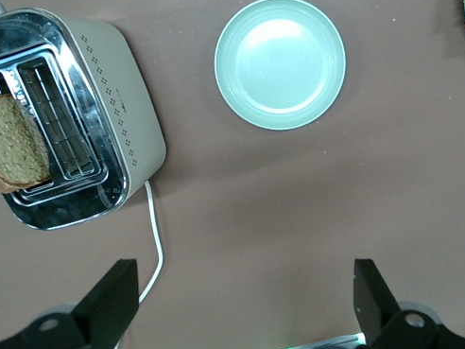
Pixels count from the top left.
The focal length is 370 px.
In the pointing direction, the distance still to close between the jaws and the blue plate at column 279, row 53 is 420 millimetres.
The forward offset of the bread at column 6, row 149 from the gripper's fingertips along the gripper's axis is 235 millimetres.
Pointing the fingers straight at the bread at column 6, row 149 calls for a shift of 280 millimetres to the left and 17 millimetres up.
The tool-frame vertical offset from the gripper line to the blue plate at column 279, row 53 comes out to 142 millimetres up.
